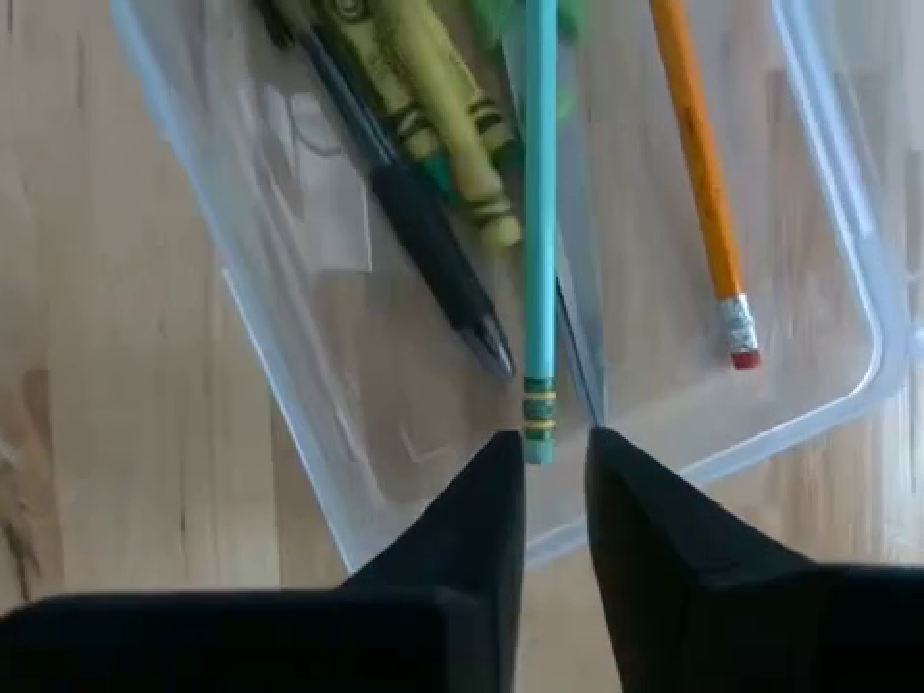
- Suppose someone pokes the orange pencil at 678,56 so it slides left in the picture; does it go away from the centre or toward the centre of the frame?
- toward the centre
- For a loop over y counting up from 0 in top-left-origin pixel coordinates, which is reached first, the orange pencil at 678,56 or the light blue pencil at 541,343?
- the orange pencil
- Reading the photo as a north-up map, which of the light blue pencil at 541,343 or the orange pencil at 678,56 would you reach first when walking in from its southern edge?
- the light blue pencil
